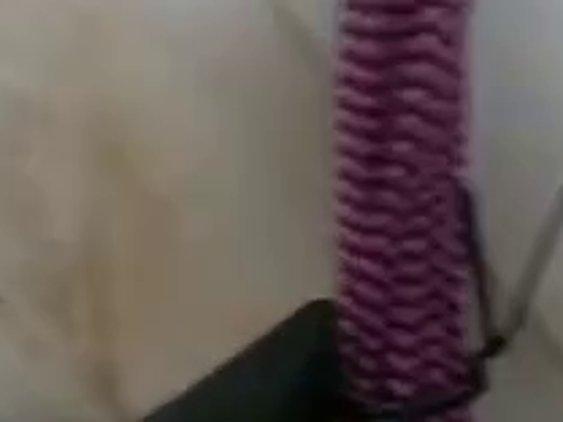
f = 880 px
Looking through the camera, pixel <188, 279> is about 11.7 cm away.
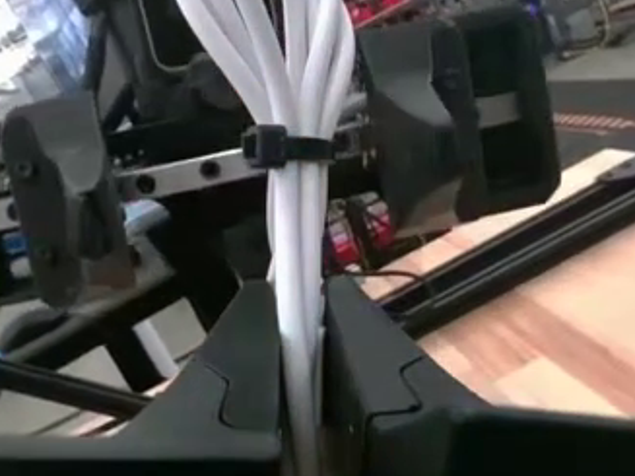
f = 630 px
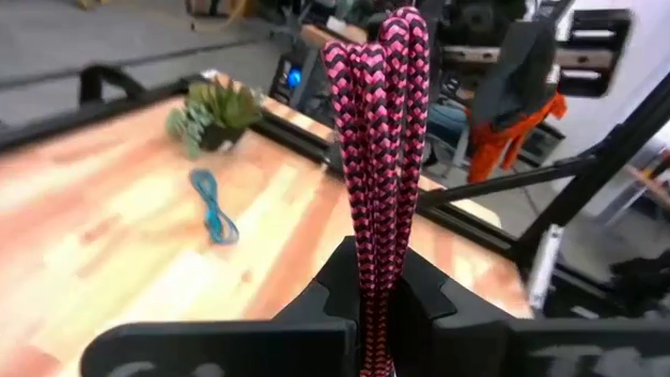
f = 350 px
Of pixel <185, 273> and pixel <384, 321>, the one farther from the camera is pixel <185, 273>.
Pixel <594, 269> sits 290.5 cm from the camera.
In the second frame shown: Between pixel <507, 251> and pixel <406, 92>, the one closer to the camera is pixel <406, 92>.
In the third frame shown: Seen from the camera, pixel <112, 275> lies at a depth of 32.5 cm.
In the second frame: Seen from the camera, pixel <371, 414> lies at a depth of 6.5 cm.
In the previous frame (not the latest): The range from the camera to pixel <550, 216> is 70.7 cm.
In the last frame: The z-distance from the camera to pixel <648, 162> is 336.3 cm.
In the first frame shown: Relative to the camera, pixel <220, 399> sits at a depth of 7.8 cm.
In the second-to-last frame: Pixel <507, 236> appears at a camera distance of 71.2 cm.
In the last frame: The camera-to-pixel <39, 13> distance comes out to 248.2 cm.
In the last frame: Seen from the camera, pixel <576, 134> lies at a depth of 427.1 cm.
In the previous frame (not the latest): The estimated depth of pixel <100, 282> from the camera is 17.4 cm.
